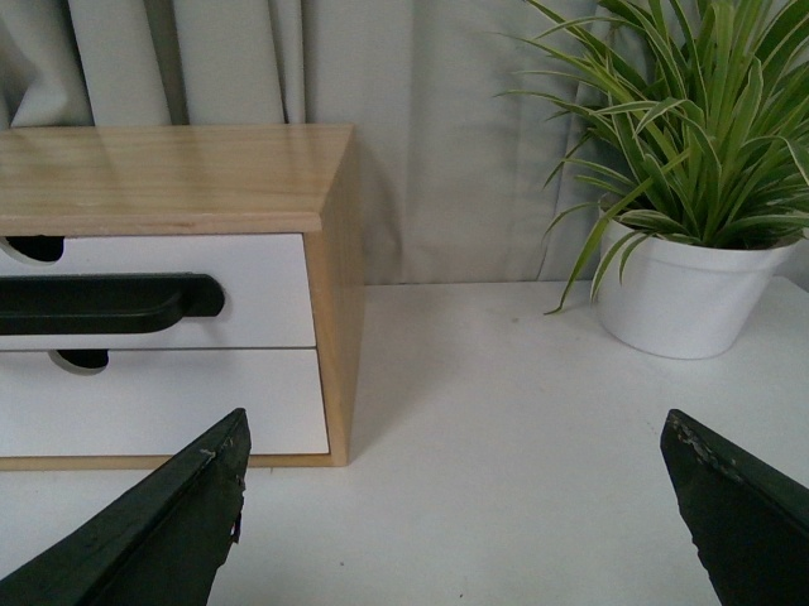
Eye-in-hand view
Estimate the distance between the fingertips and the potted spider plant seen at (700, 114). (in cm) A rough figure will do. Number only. 40
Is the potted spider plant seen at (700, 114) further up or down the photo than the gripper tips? up
